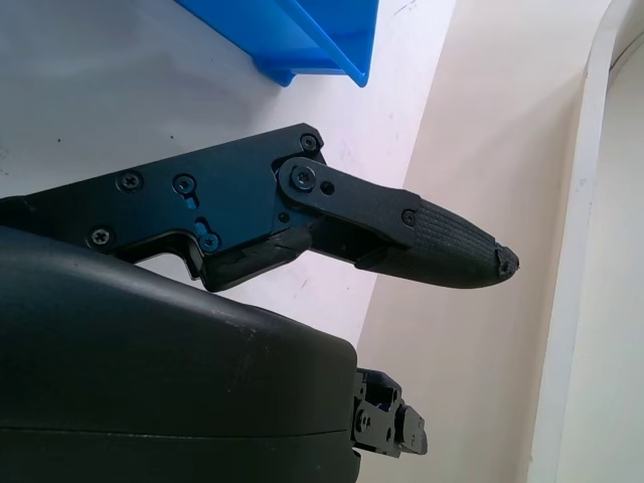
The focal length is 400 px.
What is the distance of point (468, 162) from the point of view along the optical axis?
0.72 metres

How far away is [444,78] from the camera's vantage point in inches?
31.08

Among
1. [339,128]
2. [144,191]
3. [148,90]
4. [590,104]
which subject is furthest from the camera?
[590,104]

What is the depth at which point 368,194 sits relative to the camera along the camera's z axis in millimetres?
90

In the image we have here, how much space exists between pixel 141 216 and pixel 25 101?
0.14 metres

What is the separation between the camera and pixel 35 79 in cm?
17.1

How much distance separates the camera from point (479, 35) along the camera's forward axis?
2.579ft

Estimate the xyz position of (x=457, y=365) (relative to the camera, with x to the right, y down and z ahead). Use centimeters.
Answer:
(19.9, 19.2, 61.6)

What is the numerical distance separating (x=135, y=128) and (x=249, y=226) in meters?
0.17

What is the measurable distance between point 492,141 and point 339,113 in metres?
0.43

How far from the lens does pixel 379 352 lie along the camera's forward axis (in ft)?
2.20

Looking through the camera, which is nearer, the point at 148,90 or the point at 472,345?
the point at 148,90

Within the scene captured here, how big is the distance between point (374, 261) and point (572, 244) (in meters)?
0.50

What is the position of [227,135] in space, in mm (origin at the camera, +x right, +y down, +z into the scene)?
(-69, -73, 268)

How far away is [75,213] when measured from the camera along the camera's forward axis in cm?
7.1

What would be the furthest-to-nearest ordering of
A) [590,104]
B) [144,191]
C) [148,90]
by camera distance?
[590,104] > [148,90] > [144,191]

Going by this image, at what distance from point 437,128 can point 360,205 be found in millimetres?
737

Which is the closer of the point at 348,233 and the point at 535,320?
the point at 348,233

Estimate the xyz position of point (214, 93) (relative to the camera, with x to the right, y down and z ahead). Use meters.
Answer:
(-0.075, -0.097, 0.254)

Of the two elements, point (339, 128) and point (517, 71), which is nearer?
point (339, 128)

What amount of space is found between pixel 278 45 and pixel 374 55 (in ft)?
0.72

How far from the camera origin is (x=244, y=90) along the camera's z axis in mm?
276

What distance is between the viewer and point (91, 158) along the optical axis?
19.4cm
